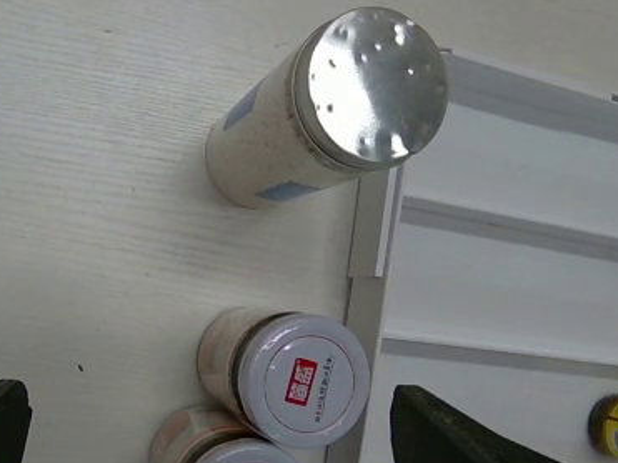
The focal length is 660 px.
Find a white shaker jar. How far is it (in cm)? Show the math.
Location: (353, 102)
Edges: (280, 65), (376, 169)
Span in pixels = sqrt((376 - 280)^2 + (169 - 65)^2) = 142 px
Real span: about 5.4 cm
Depth = focal length * real span / span in pixels = 660 * 5.4 / 142 = 25.1 cm
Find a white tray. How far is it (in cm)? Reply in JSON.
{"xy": [547, 263], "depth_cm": 43.4}
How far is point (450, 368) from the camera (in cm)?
41.9
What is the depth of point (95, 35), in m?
0.35
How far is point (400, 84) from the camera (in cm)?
23.7
